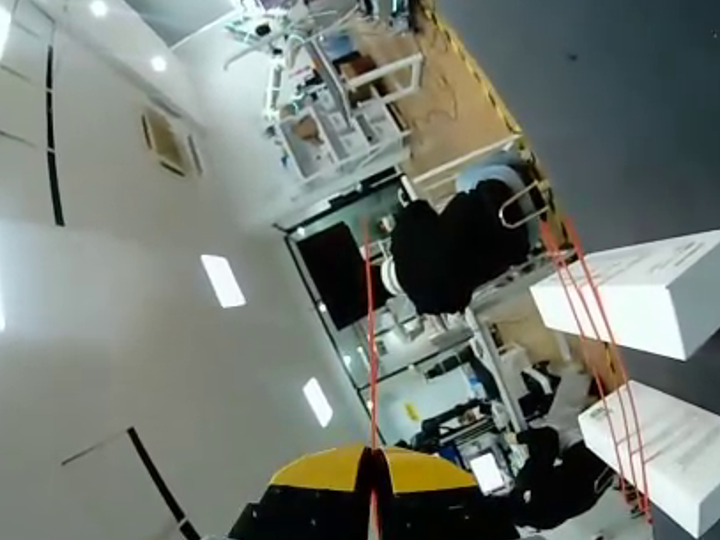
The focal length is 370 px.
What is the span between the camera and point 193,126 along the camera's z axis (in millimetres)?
4601

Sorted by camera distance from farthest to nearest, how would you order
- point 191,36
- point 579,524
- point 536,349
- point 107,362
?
point 191,36
point 536,349
point 579,524
point 107,362

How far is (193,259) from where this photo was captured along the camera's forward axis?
3338mm

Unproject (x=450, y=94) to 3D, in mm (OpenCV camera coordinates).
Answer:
(669, -1334, 2551)

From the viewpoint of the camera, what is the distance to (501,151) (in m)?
1.739

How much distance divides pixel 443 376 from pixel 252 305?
338.2 cm

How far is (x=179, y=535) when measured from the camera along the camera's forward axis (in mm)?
1478

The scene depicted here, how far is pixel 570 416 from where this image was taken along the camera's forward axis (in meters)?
1.795

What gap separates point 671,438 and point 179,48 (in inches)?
270.62

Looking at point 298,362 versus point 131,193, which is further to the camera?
point 298,362

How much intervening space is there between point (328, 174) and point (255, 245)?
1.584 meters

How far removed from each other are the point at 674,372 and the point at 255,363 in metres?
3.704

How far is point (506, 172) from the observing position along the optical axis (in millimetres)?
1434

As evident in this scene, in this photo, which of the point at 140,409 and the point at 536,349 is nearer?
the point at 140,409

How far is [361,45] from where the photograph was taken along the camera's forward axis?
4110 mm

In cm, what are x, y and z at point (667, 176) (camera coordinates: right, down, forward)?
(28.3, -9.2, 25.0)

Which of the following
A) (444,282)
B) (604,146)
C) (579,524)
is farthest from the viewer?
(579,524)

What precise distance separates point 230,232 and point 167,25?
11.905ft

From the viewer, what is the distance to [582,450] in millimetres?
1476

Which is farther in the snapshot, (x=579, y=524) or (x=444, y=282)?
(x=579, y=524)

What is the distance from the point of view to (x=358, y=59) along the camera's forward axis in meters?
4.307

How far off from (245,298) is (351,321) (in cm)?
224.3

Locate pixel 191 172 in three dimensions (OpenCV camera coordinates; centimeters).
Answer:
(-203.8, -119.0, 409.8)
